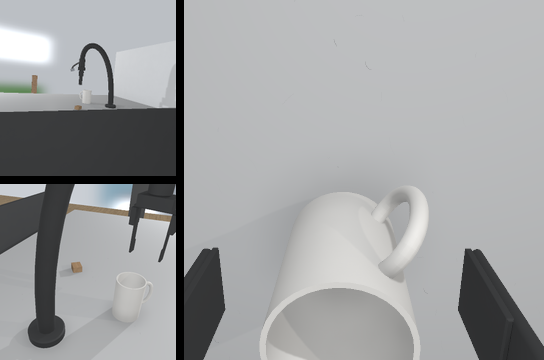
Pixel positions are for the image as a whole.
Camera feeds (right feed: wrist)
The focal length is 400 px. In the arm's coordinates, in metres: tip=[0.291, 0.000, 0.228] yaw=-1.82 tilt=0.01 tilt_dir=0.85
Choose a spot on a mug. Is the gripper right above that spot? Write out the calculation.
Mug: at (351, 259)
Where the gripper would land: (345, 152)
Error right in the picture ≈ 0.004 m
Error up in the picture ≈ -0.030 m
Picture right, in the arm's axes = (cos(yaw), sin(yaw)) = (cos(-1.82), sin(-1.82)) = (-0.247, -0.969)
Picture up, in the arm's axes = (-sin(yaw), cos(yaw)) = (0.969, -0.247)
Move = error right · picture right + error up · picture up = 0.004 · (-0.247, -0.969) + (-0.030) · (0.969, -0.247) = (-0.030, 0.004) m
New position = tip + move = (0.291, 0.000) + (-0.030, 0.004) = (0.261, 0.004) m
Length of the move = √((-0.030)² + 0.004²) = 0.030 m
Lined up (within 0.02 m)? 0.030 ≥ 0.02, so no
